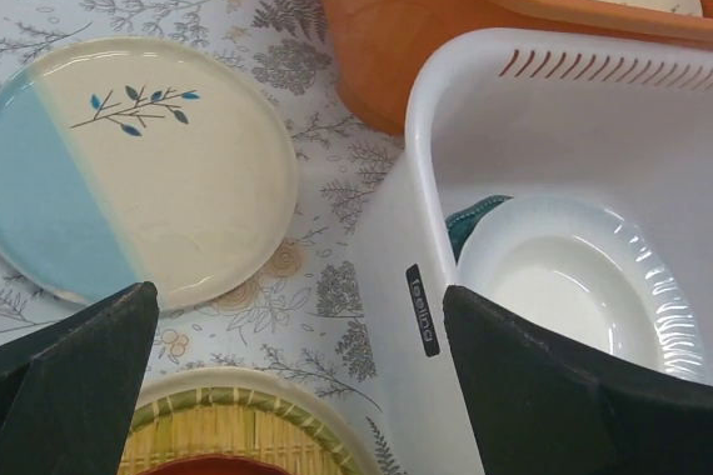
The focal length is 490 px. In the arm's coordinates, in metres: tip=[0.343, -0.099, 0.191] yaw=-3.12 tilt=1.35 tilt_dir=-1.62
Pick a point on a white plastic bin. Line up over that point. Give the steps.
White plastic bin: pixel (591, 119)
Going straight down, the gripper lands at: (220, 382)
Error right in the image ~ 0.230 m
Error up in the image ~ 0.176 m
Image right, in the arm's axes = (cos(yaw), sin(yaw)) = (cos(-3.12), sin(-3.12)) = (-1.000, -0.022)
Image up, in the arm's axes = (-sin(yaw), cos(yaw)) = (0.022, -1.000)
Move = error right * image right + error up * image up = 0.230 * (-1.000, -0.022) + 0.176 * (0.022, -1.000) = (-0.226, -0.181) m
Goal = tip + move = (0.343, -0.099) + (-0.226, -0.181) = (0.117, -0.280) m
Length of the move = sqrt((-0.226)**2 + (-0.181)**2) = 0.290 m
Lined up before the move (within 0.02 m)? 0.290 >= 0.02, so no
